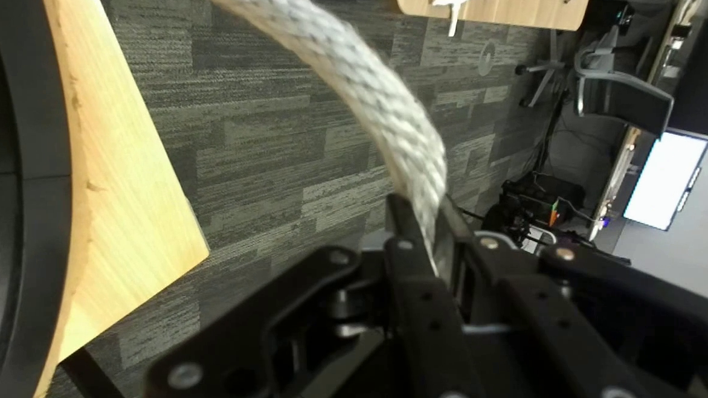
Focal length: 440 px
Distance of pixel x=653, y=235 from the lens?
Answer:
About 376.5 cm.
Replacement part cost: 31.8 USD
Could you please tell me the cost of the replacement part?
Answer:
31.8 USD
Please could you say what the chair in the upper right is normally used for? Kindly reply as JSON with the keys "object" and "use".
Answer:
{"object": "chair", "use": "sitting on"}
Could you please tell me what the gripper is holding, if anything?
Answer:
The gripper is holding a thick, white braided rope.
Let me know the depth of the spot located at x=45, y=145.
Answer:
About 25.5 cm.
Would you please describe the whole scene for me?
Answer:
The view looks past a black gripper with a pale braided rope between its jaws, over a floor with a grey patterned covering. Light wooden surfaces show at the left and top, with a curved dark object at the left edge. On the right there are a chair, a bright screen and some dark, cluttered equipment.
